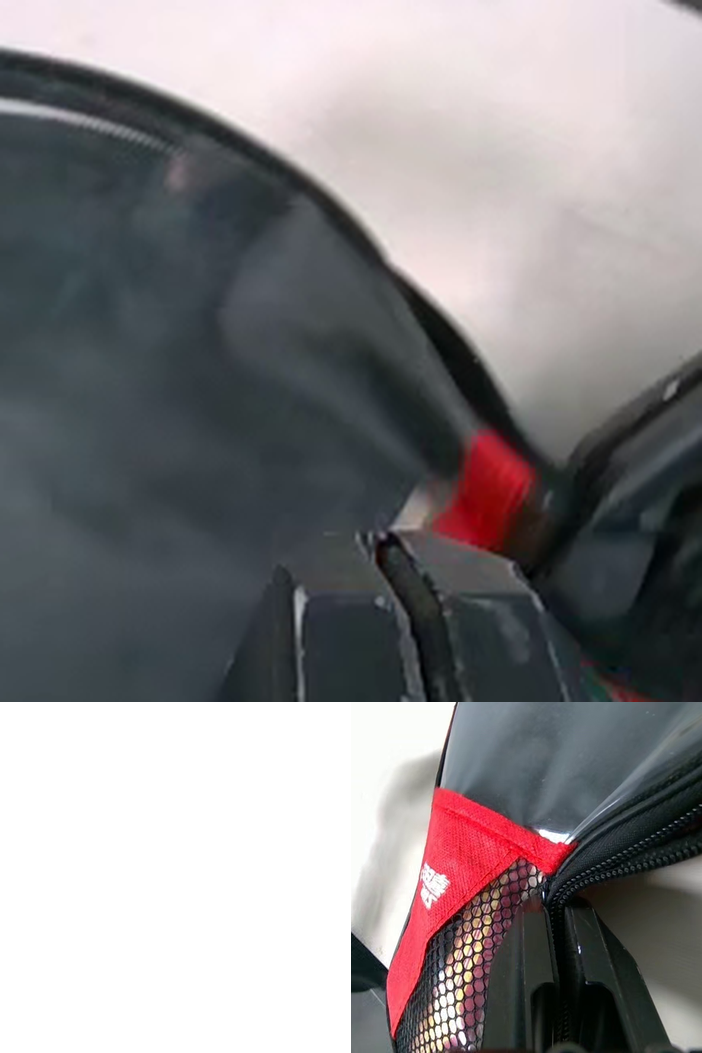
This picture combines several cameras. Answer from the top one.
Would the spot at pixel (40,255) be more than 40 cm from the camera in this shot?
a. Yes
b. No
b
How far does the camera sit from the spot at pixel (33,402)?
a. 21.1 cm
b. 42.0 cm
a
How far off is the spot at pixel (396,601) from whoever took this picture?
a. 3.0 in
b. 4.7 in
a
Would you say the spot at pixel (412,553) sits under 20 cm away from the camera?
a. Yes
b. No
a
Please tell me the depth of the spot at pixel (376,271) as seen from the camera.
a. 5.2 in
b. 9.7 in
b
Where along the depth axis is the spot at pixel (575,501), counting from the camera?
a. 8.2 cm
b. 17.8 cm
b
